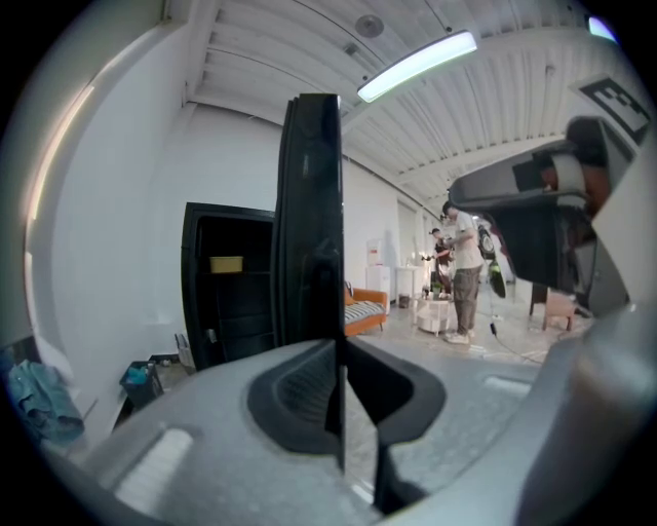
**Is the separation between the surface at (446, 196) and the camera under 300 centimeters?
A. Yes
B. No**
B. No

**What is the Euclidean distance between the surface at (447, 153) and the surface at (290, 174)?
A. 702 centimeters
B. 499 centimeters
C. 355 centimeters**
C. 355 centimeters

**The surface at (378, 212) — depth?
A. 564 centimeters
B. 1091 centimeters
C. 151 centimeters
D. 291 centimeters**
D. 291 centimeters

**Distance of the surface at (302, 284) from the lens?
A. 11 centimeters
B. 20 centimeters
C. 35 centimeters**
A. 11 centimeters

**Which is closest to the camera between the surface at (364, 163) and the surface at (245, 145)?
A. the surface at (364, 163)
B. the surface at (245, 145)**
B. the surface at (245, 145)

